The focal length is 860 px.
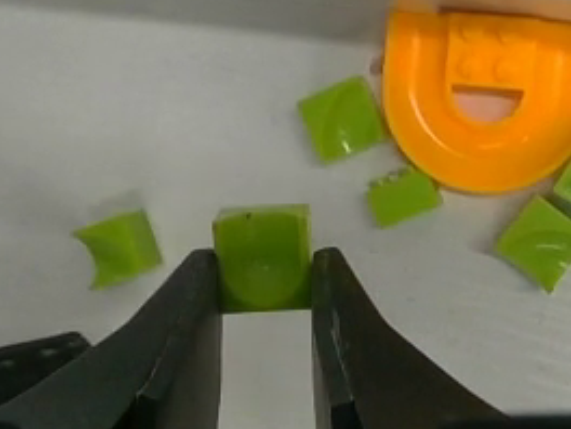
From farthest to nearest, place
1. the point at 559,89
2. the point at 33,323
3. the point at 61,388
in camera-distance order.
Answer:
the point at 33,323 > the point at 559,89 > the point at 61,388

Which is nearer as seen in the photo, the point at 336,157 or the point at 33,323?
the point at 336,157

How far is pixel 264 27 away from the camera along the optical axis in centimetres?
21.1

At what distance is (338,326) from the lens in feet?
0.35

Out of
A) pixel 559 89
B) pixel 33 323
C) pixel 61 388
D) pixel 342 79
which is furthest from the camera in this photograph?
pixel 33 323

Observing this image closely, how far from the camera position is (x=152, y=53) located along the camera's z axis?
0.724 ft

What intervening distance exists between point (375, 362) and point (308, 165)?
12.0 centimetres

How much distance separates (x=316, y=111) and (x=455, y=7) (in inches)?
1.57

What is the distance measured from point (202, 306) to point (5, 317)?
129 millimetres

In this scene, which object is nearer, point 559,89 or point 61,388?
point 61,388

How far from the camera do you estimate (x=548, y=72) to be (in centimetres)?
18.6

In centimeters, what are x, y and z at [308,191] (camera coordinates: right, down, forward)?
(0.6, -0.6, 21.3)

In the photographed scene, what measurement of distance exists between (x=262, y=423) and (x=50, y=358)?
0.06 meters

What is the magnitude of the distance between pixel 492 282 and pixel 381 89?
52 millimetres

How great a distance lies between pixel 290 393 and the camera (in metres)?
0.22

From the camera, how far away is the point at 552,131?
0.613ft

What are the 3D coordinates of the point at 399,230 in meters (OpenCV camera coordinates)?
(0.027, 0.004, 0.207)

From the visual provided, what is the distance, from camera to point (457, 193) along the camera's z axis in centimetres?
20.2

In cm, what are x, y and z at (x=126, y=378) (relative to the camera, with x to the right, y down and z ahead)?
(-1.7, 1.7, 9.3)

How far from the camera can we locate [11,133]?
0.772 feet

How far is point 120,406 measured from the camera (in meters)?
0.09

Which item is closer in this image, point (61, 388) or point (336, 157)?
point (61, 388)

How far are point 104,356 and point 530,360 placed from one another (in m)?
0.13
